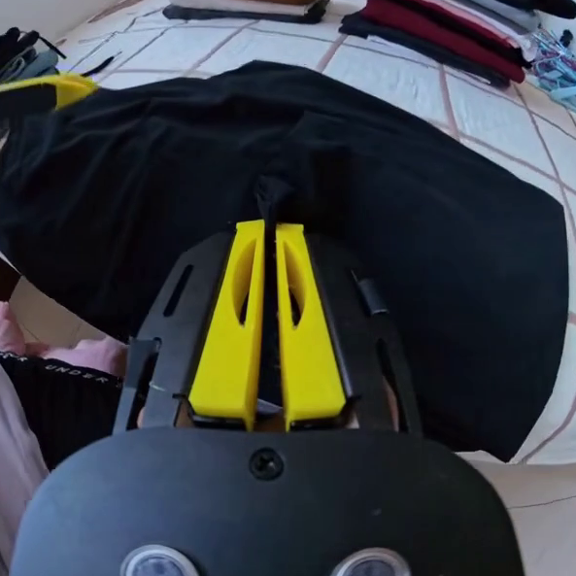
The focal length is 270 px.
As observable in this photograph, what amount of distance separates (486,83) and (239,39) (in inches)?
17.78

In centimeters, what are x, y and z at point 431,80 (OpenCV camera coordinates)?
(22.5, -30.7, 30.4)

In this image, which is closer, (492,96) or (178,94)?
(178,94)

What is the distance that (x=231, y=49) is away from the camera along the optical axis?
323 millimetres

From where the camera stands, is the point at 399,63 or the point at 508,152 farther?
the point at 399,63

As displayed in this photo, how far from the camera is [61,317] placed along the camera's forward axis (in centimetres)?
81.0

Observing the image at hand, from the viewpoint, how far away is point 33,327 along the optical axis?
0.783m

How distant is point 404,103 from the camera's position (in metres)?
0.272

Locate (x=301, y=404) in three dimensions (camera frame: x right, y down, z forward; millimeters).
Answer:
(4, 29, 64)

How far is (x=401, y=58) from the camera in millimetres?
325

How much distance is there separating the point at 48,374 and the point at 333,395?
1.007ft

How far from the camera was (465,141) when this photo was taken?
0.821ft

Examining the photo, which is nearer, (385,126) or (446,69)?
(385,126)

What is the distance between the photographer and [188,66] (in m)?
0.304

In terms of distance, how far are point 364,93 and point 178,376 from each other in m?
0.306

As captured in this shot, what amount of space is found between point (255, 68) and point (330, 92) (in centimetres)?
10.3

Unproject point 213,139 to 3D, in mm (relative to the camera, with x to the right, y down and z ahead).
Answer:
(-66, -131, 213)

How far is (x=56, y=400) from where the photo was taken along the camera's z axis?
0.626ft

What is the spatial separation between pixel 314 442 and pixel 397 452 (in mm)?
18

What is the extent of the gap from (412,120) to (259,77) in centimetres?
17.7

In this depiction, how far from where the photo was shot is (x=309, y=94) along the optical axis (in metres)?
0.239
